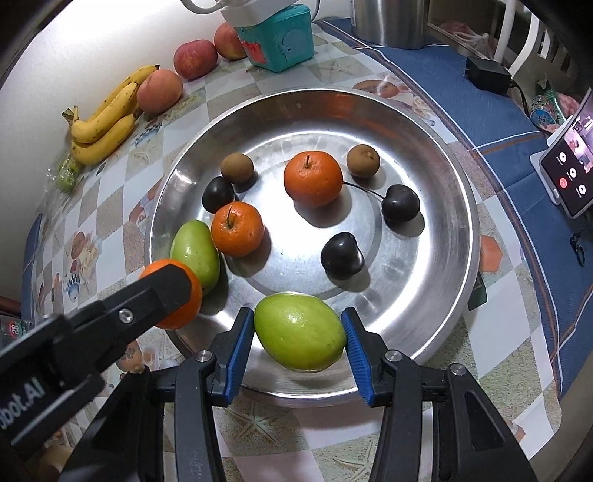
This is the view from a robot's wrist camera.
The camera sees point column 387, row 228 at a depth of 15.0 cm.
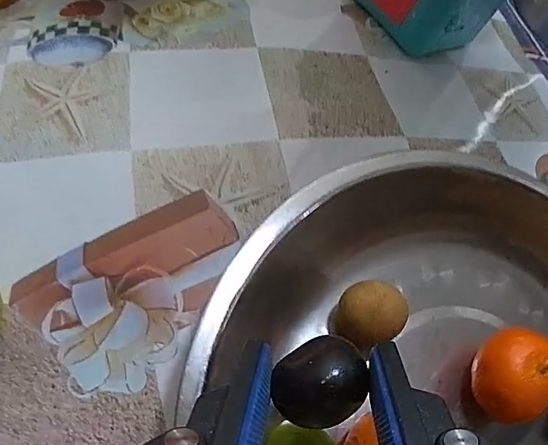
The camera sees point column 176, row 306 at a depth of 16.8 cm.
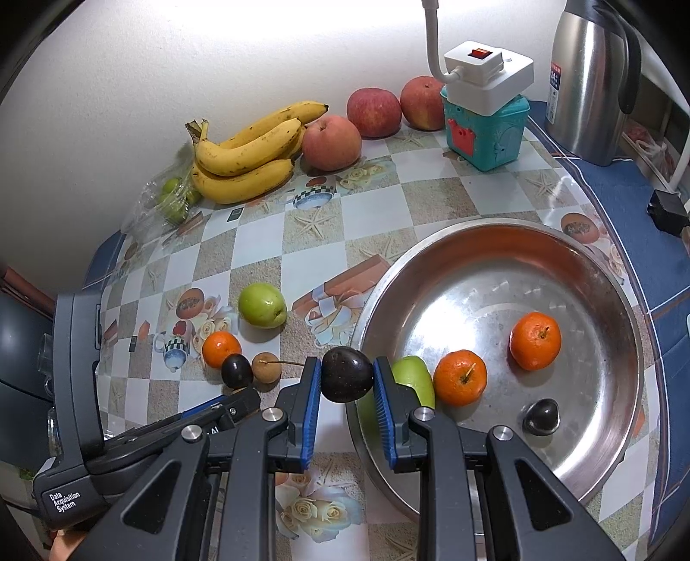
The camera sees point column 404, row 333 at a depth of 19.3 cm.
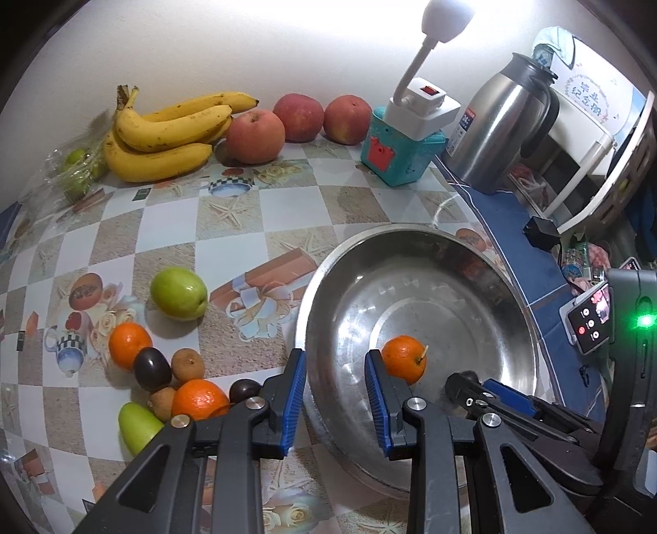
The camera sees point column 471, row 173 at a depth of 35.7 cm.
